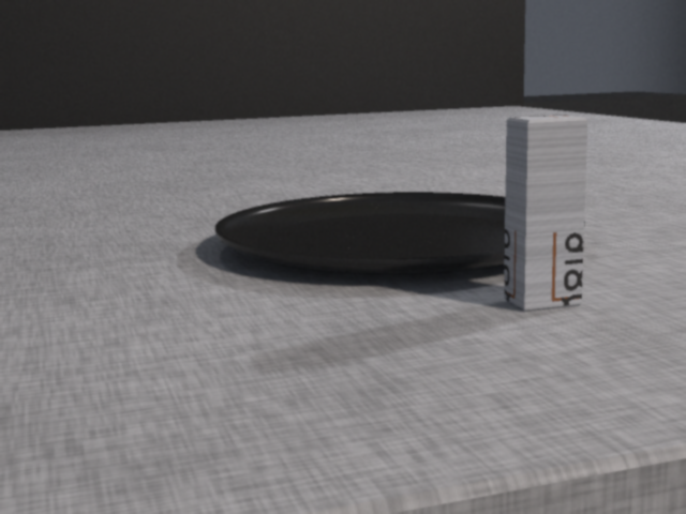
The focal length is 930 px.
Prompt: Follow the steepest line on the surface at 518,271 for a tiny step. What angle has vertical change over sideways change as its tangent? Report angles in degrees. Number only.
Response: 90

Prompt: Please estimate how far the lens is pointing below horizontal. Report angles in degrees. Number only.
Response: 13

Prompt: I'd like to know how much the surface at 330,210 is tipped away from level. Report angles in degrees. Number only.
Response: 21

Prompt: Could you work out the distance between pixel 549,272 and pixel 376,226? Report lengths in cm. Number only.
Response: 13.7

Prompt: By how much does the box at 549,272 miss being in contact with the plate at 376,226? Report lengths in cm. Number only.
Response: 2.0

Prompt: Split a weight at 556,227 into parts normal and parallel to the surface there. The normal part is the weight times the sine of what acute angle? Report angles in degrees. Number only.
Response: 0

